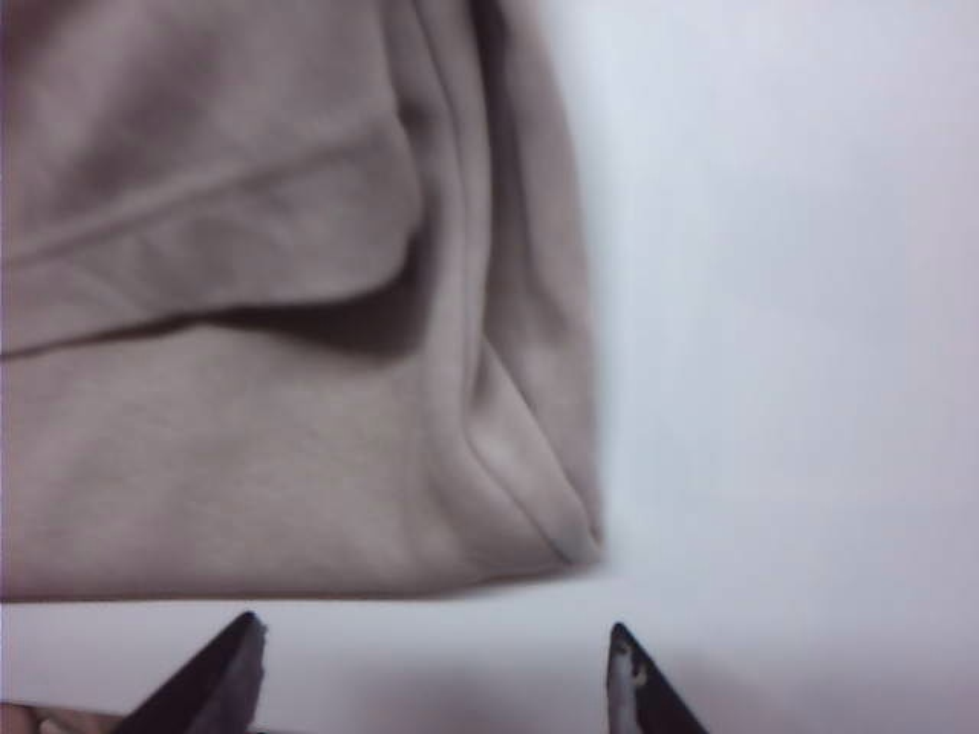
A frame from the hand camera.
Query: Approach-axis distance from fingertips to the shirt @ <231, 415>, please. Report lengths in centimetres. Answer in a sentence.
Result: The gripper's remaining advance to be level with the shirt @ <231, 415> is 6 cm.
Query: How far sideways must you move the gripper to be aligned with the shirt @ <231, 415> (centimetres)? Answer in a sentence.
Result: For the fingers to line up with the shirt @ <231, 415>, the hand should shift 5 cm left.
